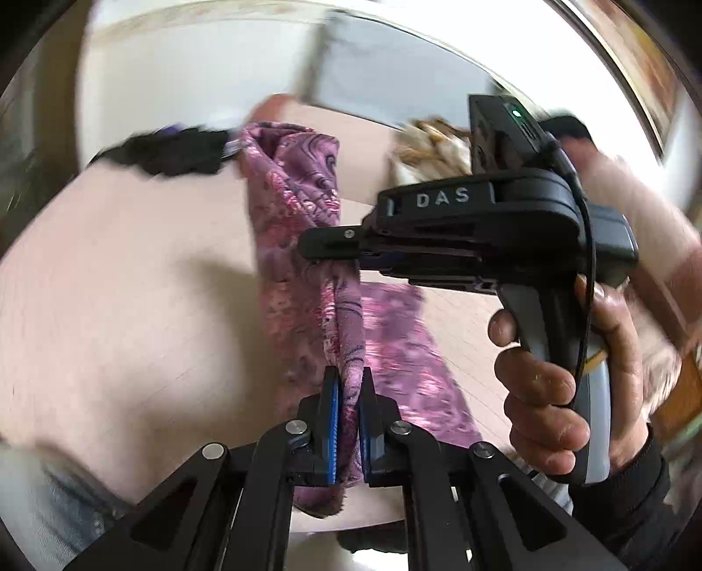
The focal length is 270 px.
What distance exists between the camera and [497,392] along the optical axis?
15.37 inches

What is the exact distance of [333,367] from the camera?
4.88 inches

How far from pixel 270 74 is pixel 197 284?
31.78 inches

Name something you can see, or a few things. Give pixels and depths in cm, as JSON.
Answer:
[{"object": "pale checked bed", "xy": [131, 308], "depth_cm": 29.8}, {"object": "black garment", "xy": [170, 151], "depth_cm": 50.5}]

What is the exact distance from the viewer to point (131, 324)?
283mm

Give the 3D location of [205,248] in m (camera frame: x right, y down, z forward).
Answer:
(-0.247, -0.090, 0.421)

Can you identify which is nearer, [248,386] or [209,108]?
[248,386]

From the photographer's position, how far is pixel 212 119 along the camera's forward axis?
741 millimetres

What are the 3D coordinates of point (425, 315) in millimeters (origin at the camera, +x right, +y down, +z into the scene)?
(142, 28, 468)

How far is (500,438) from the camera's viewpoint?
334 mm

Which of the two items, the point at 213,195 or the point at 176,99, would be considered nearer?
the point at 213,195

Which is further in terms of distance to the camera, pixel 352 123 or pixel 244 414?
pixel 352 123

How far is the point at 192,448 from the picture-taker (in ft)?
0.73

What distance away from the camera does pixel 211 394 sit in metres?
0.27

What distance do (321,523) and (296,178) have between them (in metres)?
0.33

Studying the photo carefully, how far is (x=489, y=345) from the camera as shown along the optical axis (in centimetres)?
46.4

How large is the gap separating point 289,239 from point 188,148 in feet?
2.01

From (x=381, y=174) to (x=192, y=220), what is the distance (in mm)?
513
